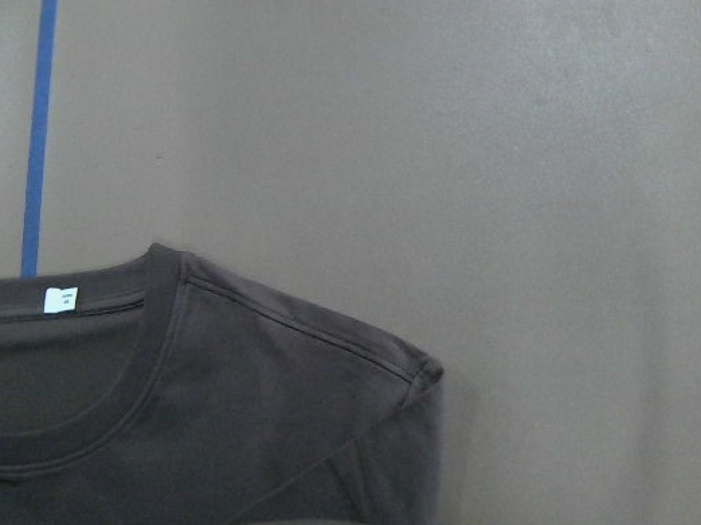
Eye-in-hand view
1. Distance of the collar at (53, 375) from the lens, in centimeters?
32.6 cm
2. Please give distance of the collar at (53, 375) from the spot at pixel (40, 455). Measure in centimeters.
4.1 cm
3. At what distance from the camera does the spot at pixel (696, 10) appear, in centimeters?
29.1 cm
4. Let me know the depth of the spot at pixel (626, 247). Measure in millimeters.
284 mm
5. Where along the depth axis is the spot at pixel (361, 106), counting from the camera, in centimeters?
31.5 cm
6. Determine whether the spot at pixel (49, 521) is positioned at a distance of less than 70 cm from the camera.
yep
